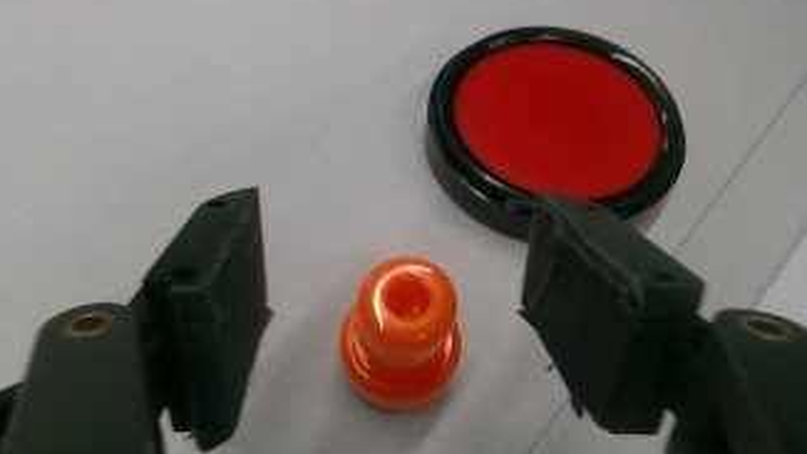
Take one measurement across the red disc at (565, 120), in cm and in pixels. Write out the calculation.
True span ≈ 5.5 cm
Edges: (454, 105), (661, 133)
Span in pixels = √((661 − 454)² + (133 − 105)²) = 209 px
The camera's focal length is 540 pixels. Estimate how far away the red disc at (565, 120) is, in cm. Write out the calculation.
Distance = focal length × true span ÷ span in pixels = 540 × 5.5 ÷ 209 = 14.2 cm
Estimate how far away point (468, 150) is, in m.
0.138
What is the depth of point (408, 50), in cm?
17.1
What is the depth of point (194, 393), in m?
0.072
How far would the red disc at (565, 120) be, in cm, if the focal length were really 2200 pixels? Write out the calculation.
Distance = focal length × true span ÷ span in pixels = 2200 × 5.5 ÷ 209 = 57.9 cm
